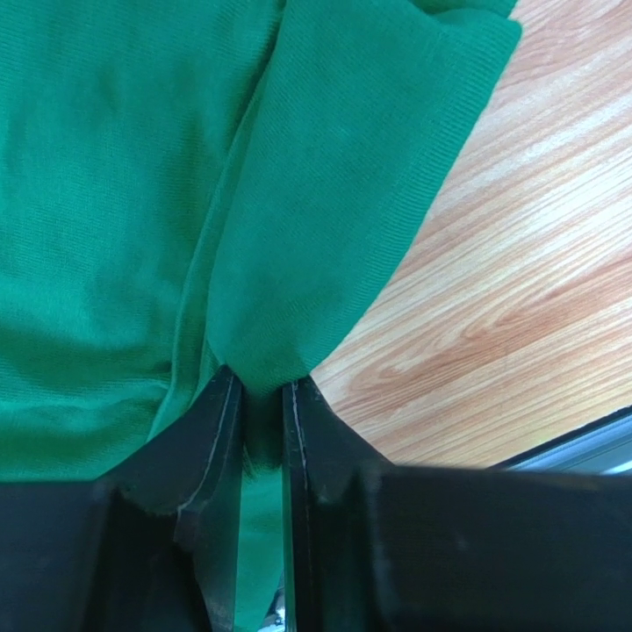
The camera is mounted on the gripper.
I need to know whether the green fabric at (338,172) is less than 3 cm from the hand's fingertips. No.
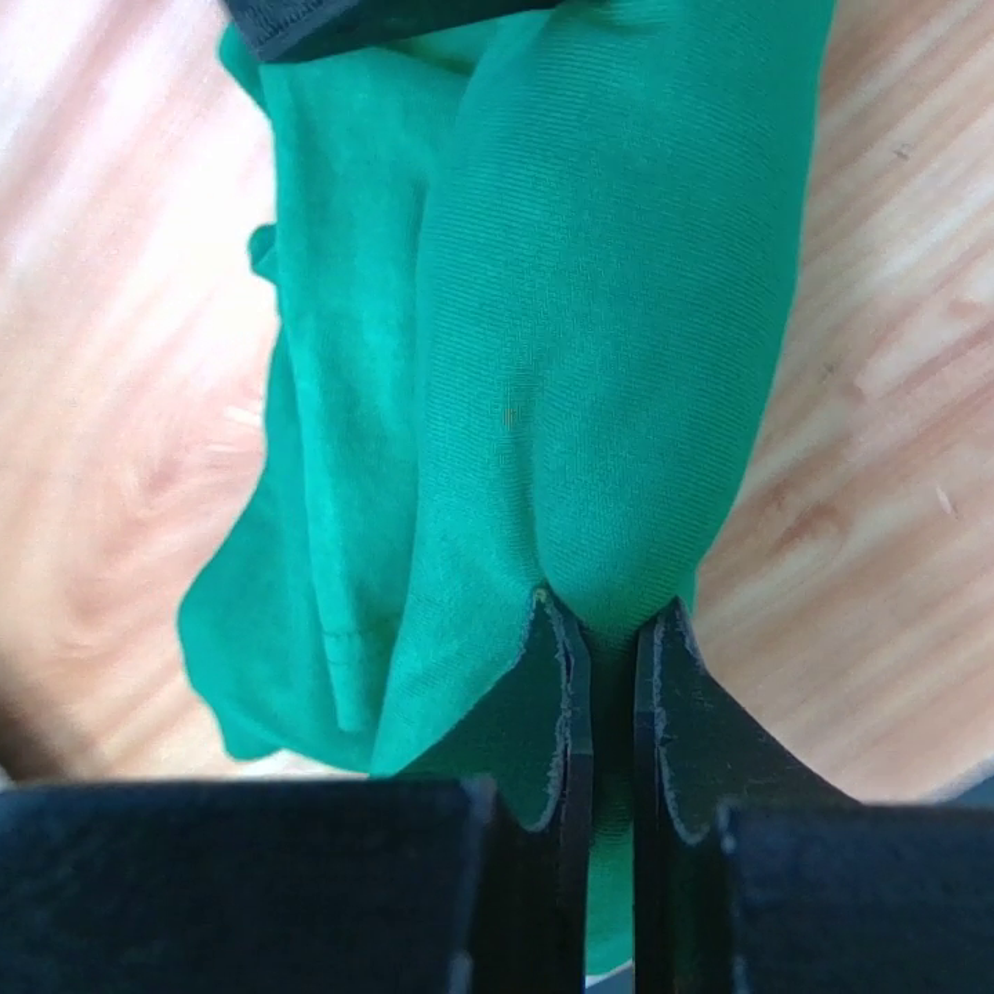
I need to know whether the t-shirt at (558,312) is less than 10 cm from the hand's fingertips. Yes.
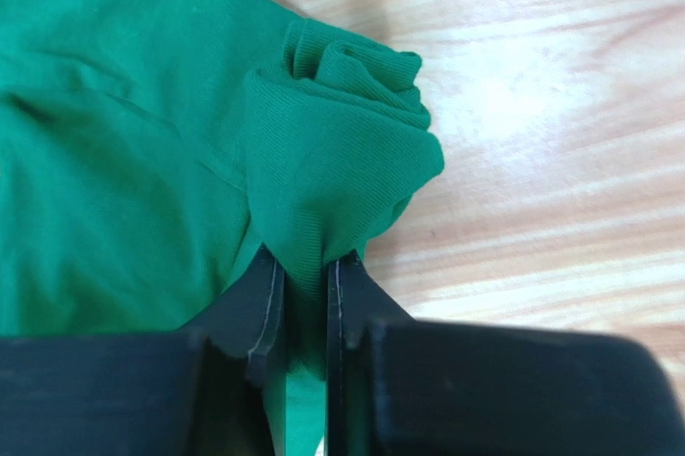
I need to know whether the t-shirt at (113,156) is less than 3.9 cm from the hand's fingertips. No.
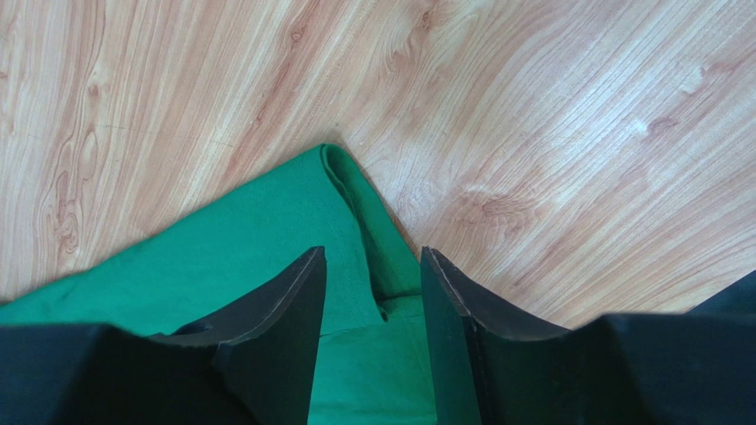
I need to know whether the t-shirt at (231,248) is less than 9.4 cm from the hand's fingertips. No.
